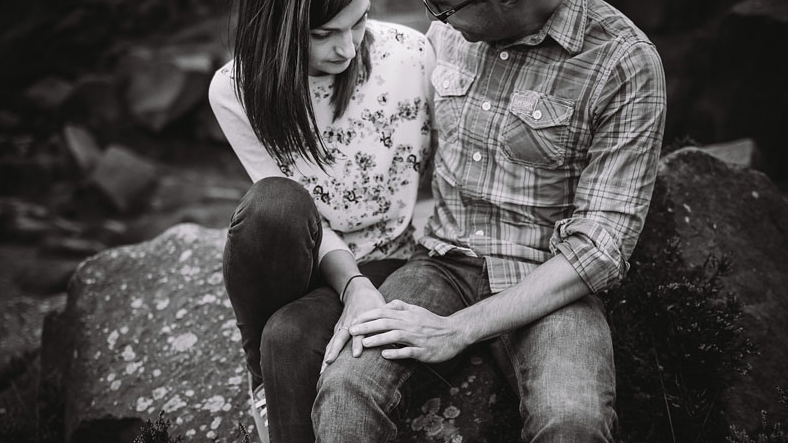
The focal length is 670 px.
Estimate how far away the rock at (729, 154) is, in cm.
377.5
